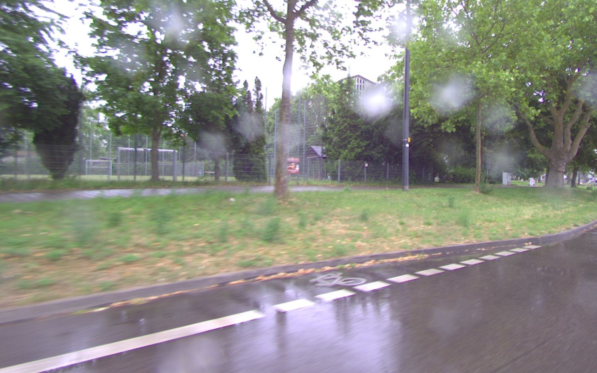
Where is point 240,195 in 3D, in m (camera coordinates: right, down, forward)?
(-1.71, 0.25, 11.79)

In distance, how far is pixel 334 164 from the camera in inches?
993

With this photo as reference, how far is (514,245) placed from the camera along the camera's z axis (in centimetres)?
908

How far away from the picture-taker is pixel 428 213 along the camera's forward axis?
36.4 feet

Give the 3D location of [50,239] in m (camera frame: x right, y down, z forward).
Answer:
(-3.69, 0.76, 6.15)

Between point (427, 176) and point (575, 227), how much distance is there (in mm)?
23658

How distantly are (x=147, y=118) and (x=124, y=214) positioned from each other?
911cm

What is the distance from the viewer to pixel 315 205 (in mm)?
11188

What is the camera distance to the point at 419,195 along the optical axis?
52.6 ft

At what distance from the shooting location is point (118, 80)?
577 inches

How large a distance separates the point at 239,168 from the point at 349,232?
42.0 feet

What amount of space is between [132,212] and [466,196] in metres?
13.8

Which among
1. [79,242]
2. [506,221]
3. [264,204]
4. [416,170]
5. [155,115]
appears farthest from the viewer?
[416,170]

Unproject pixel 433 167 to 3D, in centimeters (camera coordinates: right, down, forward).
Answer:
(1098, -152, 3103)

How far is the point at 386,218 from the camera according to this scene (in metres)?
10.2

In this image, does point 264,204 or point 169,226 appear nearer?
point 169,226

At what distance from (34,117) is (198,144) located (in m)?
7.14

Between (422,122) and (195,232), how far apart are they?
2461 cm

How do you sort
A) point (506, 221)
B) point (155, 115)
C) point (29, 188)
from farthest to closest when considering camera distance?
point (155, 115)
point (29, 188)
point (506, 221)

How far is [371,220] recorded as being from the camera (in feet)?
32.5

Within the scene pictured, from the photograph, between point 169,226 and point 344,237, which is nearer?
point 169,226

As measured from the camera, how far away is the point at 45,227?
6.83 meters

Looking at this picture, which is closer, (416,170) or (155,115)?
(155,115)
